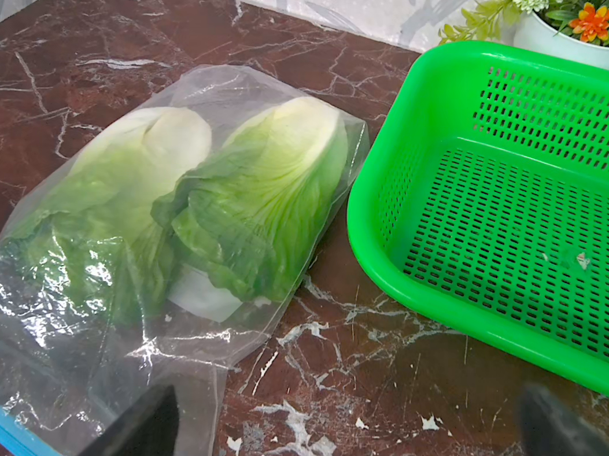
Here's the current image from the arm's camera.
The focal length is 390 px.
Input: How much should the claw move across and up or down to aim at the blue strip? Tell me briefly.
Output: Just 0.196 meters left and 0.137 meters down.
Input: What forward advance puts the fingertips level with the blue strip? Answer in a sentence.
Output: The blue strip is 0.078 meters ahead.
